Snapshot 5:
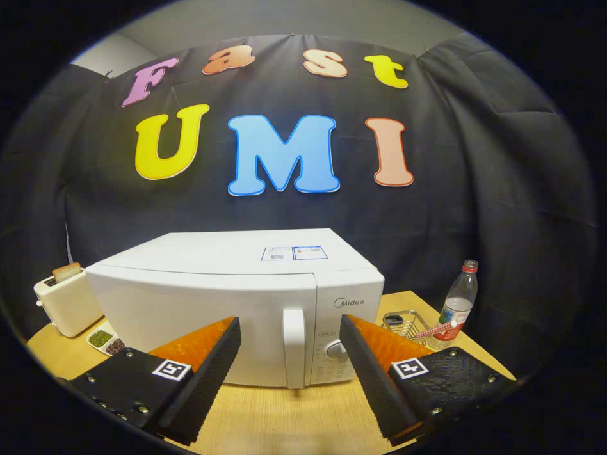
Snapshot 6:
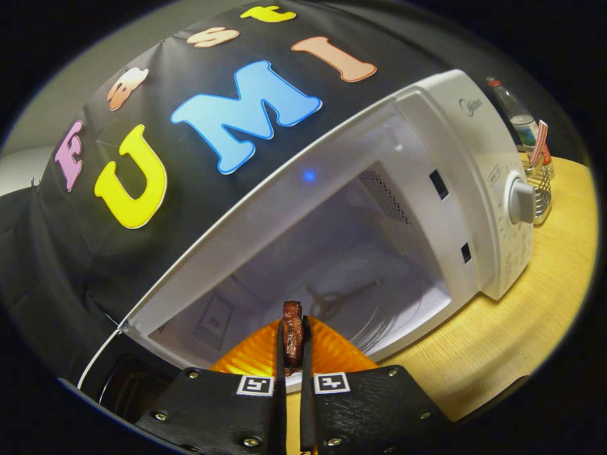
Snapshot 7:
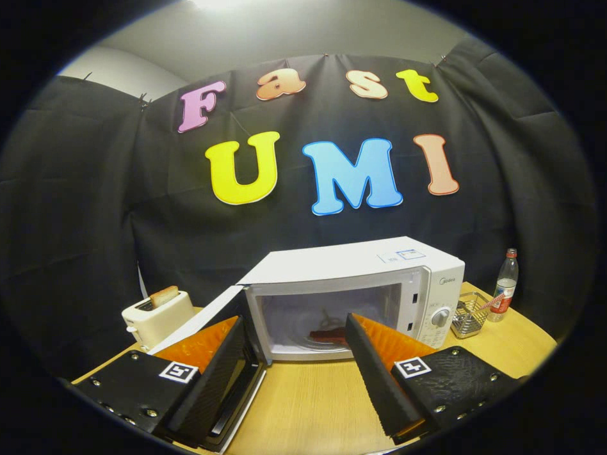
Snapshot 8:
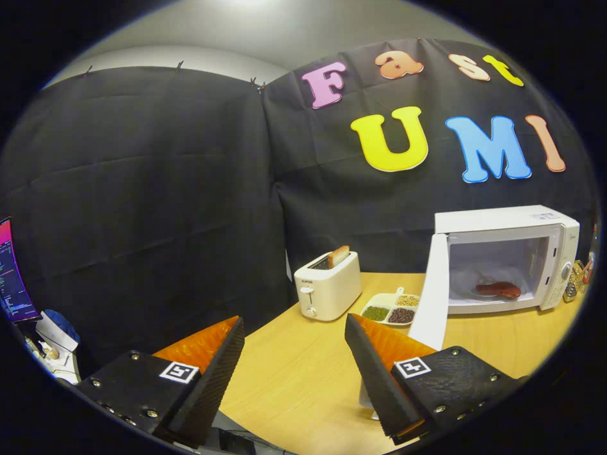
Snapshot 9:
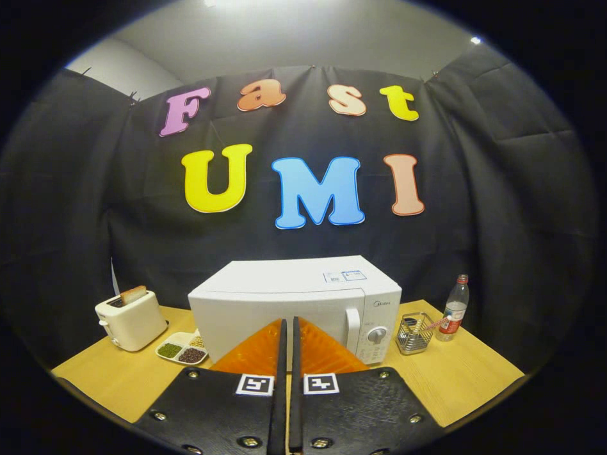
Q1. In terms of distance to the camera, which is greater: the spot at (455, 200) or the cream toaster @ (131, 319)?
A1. I think the spot at (455, 200).

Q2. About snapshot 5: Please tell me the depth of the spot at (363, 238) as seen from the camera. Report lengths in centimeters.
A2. It's 62.9 centimetres away.

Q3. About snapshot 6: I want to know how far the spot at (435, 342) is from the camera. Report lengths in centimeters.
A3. 14.9 centimetres or so.

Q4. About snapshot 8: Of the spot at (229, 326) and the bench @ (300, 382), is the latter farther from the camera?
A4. yes

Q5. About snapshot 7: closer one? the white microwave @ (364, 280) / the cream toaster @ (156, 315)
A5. That would be the white microwave.

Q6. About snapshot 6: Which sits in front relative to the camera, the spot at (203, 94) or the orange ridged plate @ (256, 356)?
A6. The orange ridged plate @ (256, 356) is closest.

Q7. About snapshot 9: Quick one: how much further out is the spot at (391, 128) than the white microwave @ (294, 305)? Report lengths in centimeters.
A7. Depth difference is 45.7 centimetres.

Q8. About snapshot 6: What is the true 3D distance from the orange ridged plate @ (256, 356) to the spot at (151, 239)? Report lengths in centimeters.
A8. Around 58.5 centimetres.

